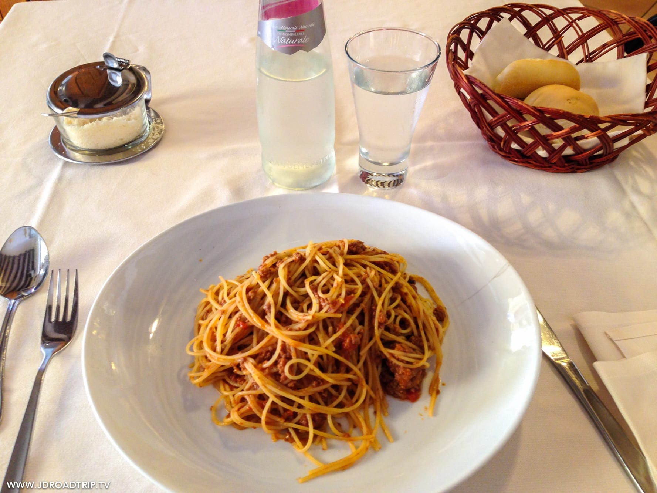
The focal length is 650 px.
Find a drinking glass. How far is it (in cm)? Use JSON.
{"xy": [389, 97], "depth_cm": 56.3}
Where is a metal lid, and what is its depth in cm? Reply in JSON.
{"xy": [97, 88], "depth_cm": 62.0}
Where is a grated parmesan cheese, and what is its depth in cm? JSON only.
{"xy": [104, 129], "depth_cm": 63.0}
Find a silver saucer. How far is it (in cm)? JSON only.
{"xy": [110, 154], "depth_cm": 65.1}
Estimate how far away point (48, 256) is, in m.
0.556
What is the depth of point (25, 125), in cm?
68.1
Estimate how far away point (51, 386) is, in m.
0.477
